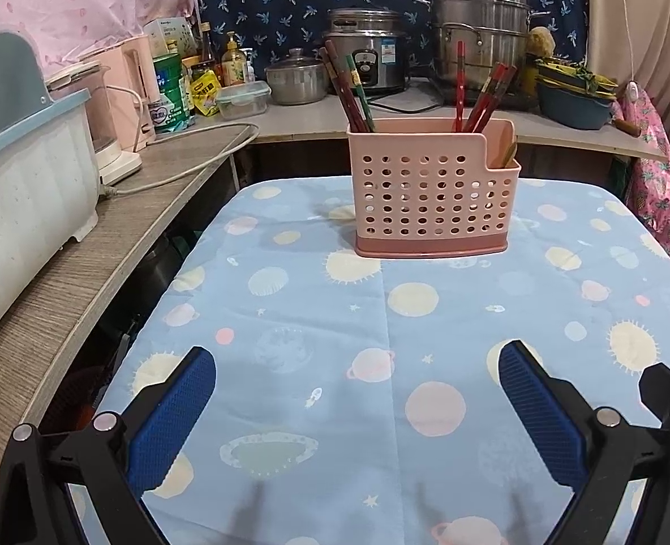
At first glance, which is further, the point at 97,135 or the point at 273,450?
the point at 97,135

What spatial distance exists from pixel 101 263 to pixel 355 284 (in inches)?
11.32

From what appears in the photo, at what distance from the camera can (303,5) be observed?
0.948 m

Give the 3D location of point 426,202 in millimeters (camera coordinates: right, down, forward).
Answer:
(96, -73, 351)

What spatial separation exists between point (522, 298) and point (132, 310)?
24.18 inches

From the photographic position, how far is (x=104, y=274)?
0.311 metres

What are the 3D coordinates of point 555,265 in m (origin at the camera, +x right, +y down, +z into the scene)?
(0.259, -0.004, 0.350)

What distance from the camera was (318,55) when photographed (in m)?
1.031

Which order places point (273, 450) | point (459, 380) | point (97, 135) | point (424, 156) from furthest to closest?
point (97, 135), point (424, 156), point (459, 380), point (273, 450)

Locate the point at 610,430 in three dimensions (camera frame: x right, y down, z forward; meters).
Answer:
(0.062, 0.039, 0.055)

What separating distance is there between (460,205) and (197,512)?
37.5 centimetres

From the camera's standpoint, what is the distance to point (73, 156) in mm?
307

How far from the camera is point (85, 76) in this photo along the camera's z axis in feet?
1.348

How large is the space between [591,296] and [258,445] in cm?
35.9

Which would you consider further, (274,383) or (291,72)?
(291,72)

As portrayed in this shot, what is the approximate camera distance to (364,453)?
0.229 meters

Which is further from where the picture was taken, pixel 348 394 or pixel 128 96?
pixel 128 96

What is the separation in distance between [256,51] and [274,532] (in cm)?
137.5

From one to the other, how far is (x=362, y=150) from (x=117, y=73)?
22.22 inches

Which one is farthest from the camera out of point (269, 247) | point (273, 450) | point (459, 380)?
point (269, 247)

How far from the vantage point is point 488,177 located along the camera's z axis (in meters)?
0.326

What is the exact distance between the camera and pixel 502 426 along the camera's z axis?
0.742 feet

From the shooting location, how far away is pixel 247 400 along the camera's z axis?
0.271 meters
